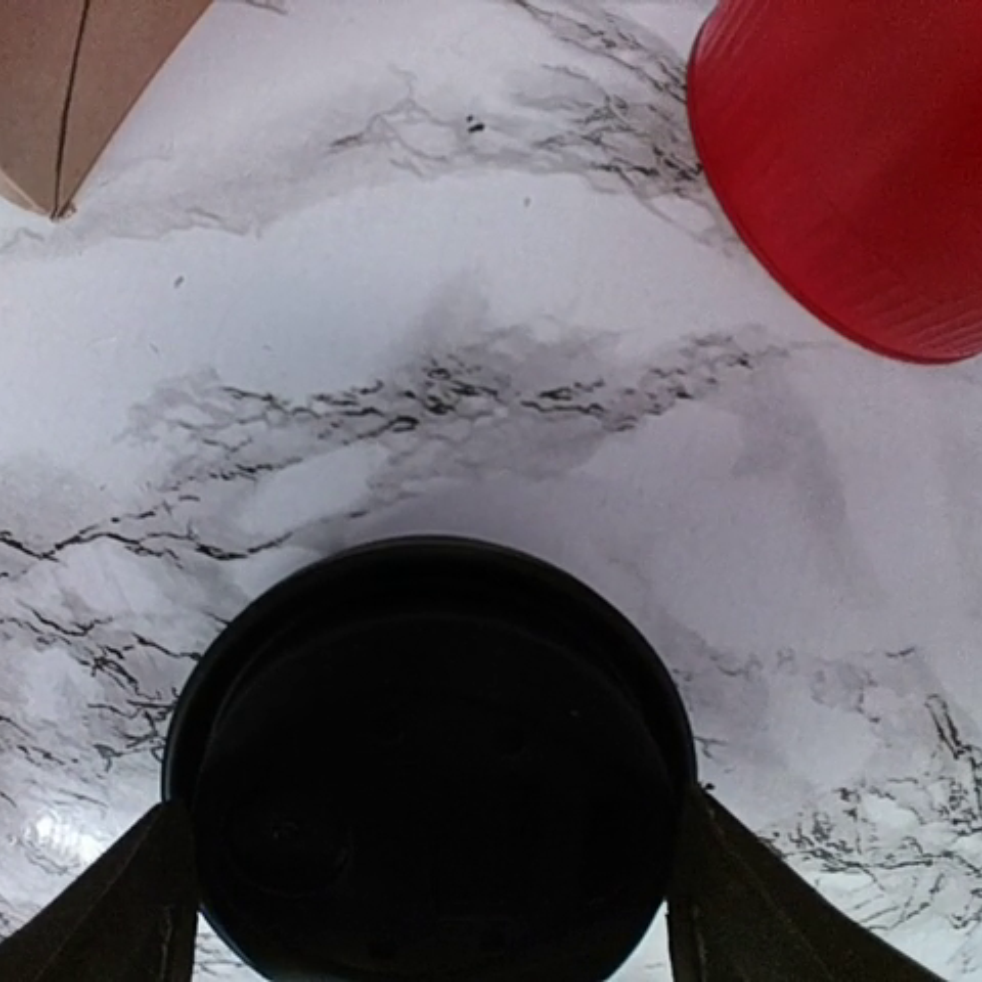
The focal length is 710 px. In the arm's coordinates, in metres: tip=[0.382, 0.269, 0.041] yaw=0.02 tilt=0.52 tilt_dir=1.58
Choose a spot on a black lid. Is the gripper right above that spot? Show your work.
Black lid: pixel (430, 757)
Spot straight below the gripper: (432, 842)
Gap right in the picture ≈ -0.001 m
Gap up in the picture ≈ 0.015 m
Picture right, in the arm's axes = (cos(yaw), sin(yaw)) = (cos(0.02), sin(0.02)) = (1.000, 0.020)
Picture up, in the arm's axes = (-sin(yaw), cos(yaw)) = (-0.020, 1.000)
Move = gap right × picture right + gap up × picture up = -0.001 × (1.000, 0.020) + 0.015 × (-0.020, 1.000) = (-0.001, 0.015) m
New position = tip + move = (0.382, 0.269) + (-0.001, 0.015) = (0.381, 0.284) m
Length of the move = √((-0.001)² + 0.015²) = 0.015 m
Lined up (within 0.02 m)? 0.015 < 0.02, so yes
